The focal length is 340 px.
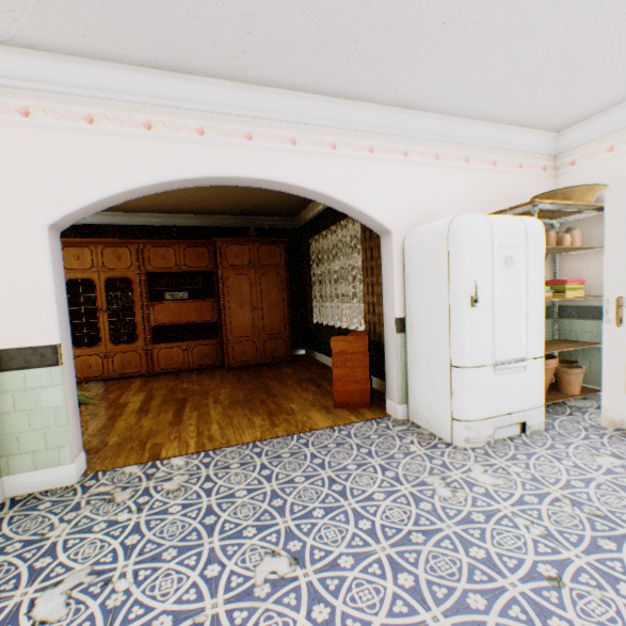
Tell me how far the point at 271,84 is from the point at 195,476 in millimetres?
3316

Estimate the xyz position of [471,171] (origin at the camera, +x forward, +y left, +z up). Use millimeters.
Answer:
(3871, -1812, 1605)

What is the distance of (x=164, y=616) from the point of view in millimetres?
1515

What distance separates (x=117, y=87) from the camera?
8.95 ft

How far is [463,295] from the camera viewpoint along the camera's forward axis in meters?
2.88

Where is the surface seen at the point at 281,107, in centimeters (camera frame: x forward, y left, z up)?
(312, 28, 183)

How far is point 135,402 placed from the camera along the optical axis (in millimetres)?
4933

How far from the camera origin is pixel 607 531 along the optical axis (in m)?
1.83

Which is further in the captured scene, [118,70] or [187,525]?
[118,70]

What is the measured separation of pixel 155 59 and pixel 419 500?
368cm

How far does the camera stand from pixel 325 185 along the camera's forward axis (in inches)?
131

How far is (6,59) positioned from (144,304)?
450cm

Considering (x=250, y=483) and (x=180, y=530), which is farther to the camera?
(x=250, y=483)

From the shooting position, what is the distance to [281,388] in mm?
5229

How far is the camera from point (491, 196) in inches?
156

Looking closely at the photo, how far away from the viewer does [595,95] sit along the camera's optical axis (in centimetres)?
330

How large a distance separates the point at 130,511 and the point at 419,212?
367 centimetres

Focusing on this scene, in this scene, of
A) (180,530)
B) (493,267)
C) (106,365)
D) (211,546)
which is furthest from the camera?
(106,365)

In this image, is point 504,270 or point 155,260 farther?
point 155,260

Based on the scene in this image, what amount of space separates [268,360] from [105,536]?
5.00 meters

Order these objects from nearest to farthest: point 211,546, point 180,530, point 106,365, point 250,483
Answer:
point 211,546, point 180,530, point 250,483, point 106,365

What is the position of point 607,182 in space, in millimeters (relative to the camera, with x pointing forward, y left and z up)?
(3718, -3261, 1434)

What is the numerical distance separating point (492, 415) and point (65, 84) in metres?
4.32
